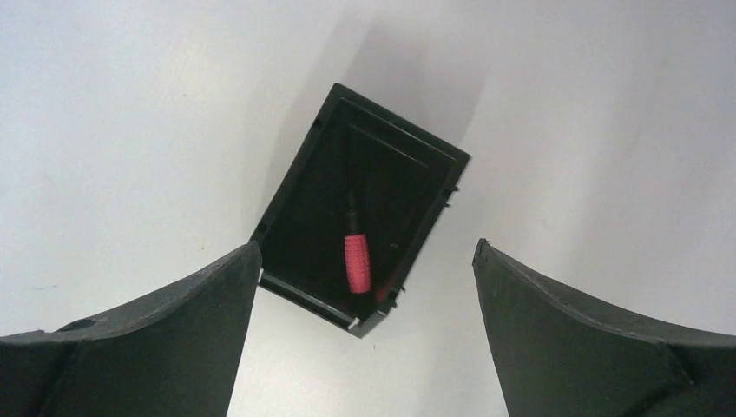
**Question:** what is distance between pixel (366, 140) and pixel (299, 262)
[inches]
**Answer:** 5.1 in

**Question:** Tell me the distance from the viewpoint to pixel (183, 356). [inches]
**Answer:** 3.4 in

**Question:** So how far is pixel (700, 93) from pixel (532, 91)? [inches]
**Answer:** 6.8 in

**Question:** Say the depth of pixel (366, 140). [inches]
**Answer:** 13.7 in

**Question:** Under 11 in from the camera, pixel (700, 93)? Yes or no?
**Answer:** No

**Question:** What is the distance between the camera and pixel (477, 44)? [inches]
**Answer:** 14.1 in

